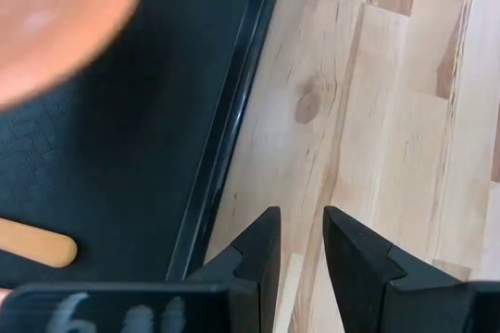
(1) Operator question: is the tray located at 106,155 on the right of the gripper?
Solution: No
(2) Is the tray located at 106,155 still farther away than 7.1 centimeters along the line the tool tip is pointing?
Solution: Yes
